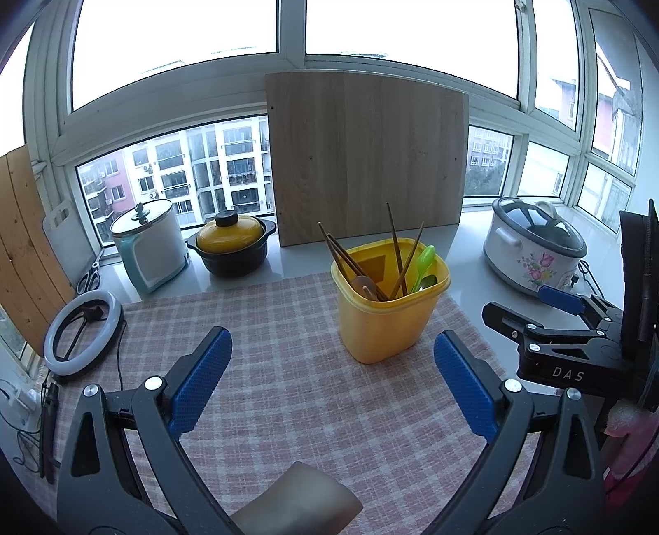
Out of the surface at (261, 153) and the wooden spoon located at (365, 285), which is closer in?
The wooden spoon located at (365, 285)
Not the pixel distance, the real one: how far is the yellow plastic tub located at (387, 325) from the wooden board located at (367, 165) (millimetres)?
About 421 mm
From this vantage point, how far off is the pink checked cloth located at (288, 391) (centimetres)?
About 31.5 cm
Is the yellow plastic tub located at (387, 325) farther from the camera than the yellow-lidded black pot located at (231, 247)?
No
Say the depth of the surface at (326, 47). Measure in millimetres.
About 485 mm
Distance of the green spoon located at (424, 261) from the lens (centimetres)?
About 33.7 cm
